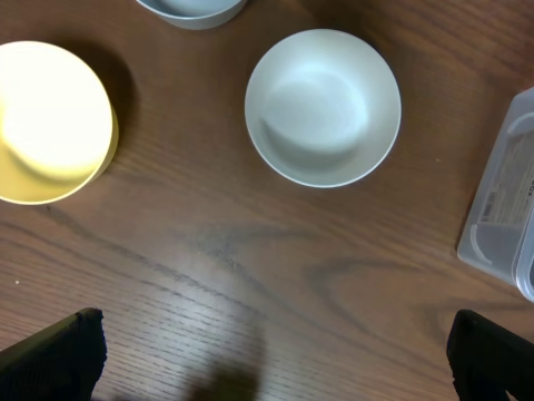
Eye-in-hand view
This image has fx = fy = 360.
check: width of the white bowl at [322, 100] < 220 mm?
Options: No | Yes
Yes
How far is the yellow cup from where the picture was taken?
Options: 208 mm | 303 mm
303 mm
Compute the norm of the vector from the white bowl at [322, 100] to the yellow cup at [30, 117].
Options: 480 mm | 249 mm | 67 mm | 129 mm
249 mm
